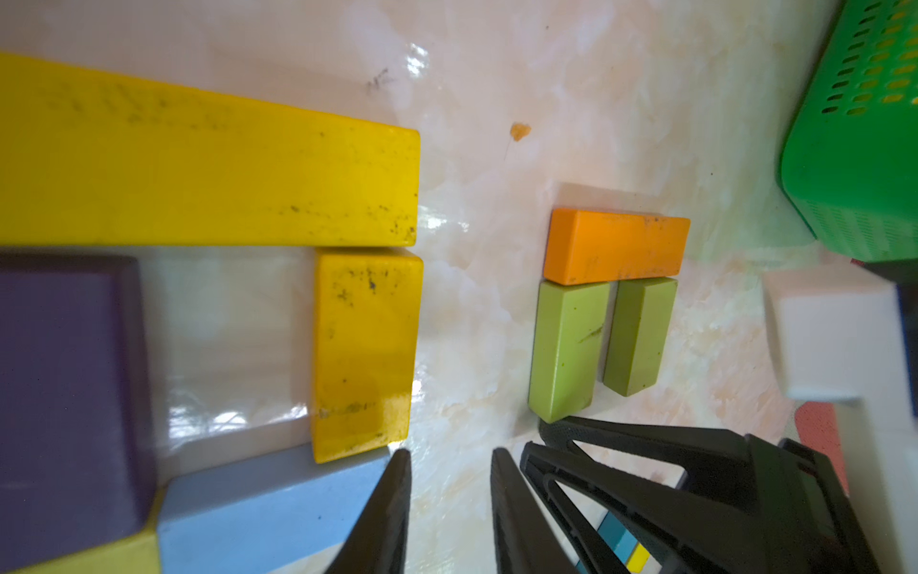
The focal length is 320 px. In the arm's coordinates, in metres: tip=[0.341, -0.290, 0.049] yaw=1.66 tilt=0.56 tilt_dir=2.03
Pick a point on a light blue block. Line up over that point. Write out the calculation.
Light blue block: at (258, 511)
Going straight down, the gripper lands at: (410, 399)
Gap right in the picture ~ -0.052 m
Gap up in the picture ~ -0.007 m
Picture right, in the arm's axes = (cos(yaw), sin(yaw)) = (cos(1.66), sin(1.66)) = (-0.089, 0.996)
Picture up, in the arm's axes = (-sin(yaw), cos(yaw)) = (-0.996, -0.089)
Move = gap right * picture right + gap up * picture up = -0.052 * (-0.089, 0.996) + (-0.007) * (-0.996, -0.089) = (0.012, -0.051) m
Target = tip + move = (0.341, -0.290) + (0.012, -0.051) = (0.353, -0.341) m
Length of the move = sqrt(0.012**2 + (-0.051)**2) = 0.052 m
Lined up before moving (within 0.02 m)? 0.052 >= 0.02, so no
